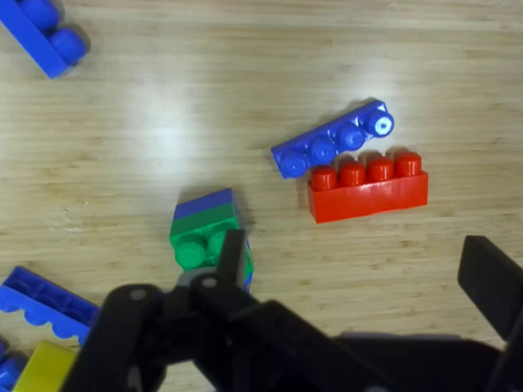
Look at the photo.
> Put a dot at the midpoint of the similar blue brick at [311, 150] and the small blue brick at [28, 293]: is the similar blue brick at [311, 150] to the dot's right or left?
Right.
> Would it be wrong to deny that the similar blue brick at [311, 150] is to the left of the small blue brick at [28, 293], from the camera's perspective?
No.
